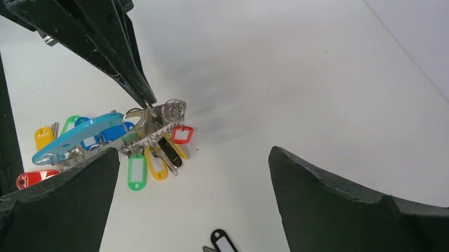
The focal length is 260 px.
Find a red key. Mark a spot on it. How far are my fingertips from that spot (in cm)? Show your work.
Where the fingertips would meet: at (193, 152), depth ≈ 14.9 cm
Red key: at (182, 131), depth ≈ 27.3 cm
Forward = object depth − fingertip depth = 27.3 − 14.9 = 12.4 cm
Right of the fingertips ≈ -1.3 cm
Down from the fingertips ≈ -0.8 cm
Straight-line distance = √(forward² + right² + down²) = √(12.4² + (-1.3)² + (-0.8)²) = 12.5 cm
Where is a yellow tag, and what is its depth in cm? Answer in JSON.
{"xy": [43, 135], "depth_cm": 33.8}
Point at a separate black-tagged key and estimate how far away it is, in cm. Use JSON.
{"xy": [221, 242], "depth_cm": 32.0}
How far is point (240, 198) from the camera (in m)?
0.348
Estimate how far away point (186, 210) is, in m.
0.331
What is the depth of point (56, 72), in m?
0.380
